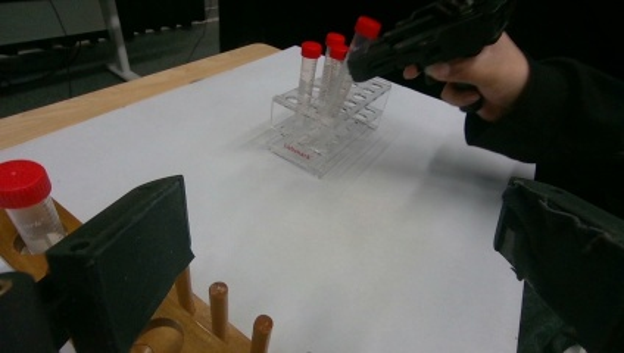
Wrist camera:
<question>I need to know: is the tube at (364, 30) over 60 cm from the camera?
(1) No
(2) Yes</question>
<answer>(1)</answer>
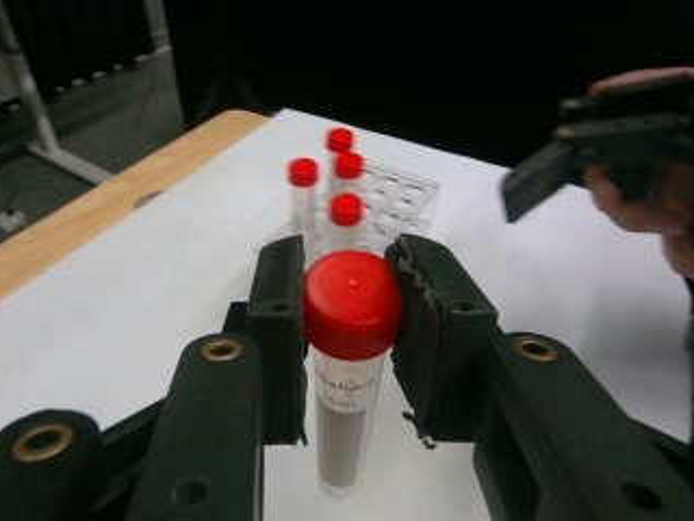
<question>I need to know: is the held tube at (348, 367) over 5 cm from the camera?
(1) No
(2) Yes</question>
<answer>(2)</answer>
